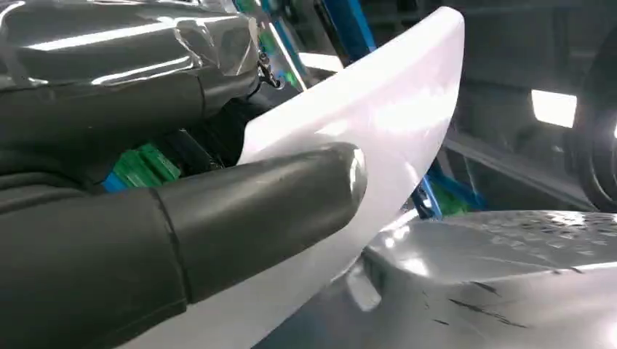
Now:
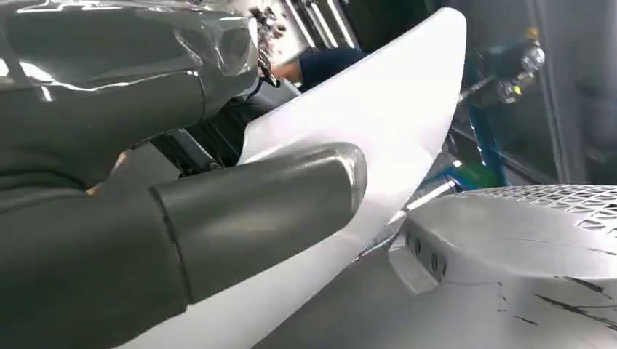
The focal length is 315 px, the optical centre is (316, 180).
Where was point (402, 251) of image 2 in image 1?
[359, 275]
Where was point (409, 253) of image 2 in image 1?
[364, 276]
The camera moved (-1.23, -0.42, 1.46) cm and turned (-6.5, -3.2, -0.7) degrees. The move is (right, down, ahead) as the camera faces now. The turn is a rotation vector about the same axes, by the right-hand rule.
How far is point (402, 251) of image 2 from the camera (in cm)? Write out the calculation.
In image 1: (359, 275)
Lens distortion: small
Without the rotation = (359, 275) rotated by (6.5, 3.2, 0.7) degrees = (375, 238)
Disparity in x = 375 - 402 = -27 px
Pixels from centre = 375 - 316 = 59 px
Depth = (focal length * move right - pixels from centre * move ahead) / disparity = (315 * (-1.23) - 59 * 1.46) / (-27) = (-387.45 - 86.14) / (-27) = -473.59 / (-27) = 17.5 cm
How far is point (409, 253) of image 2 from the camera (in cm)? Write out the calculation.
In image 1: (364, 276)
Lens distortion: small
Without the rotation = (364, 276) rotated by (6.5, 3.2, 0.7) degrees = (380, 239)
Disparity in x = 380 - 409 = -29 px
Pixels from centre = 380 - 316 = 64 px
Depth = (focal length * move right - pixels from centre * move ahead) / disparity = (315 * (-1.23) - 64 * 1.46) / (-29) = (-387.45 - 93.44) / (-29) = -480.89 / (-29) = 16.6 cm
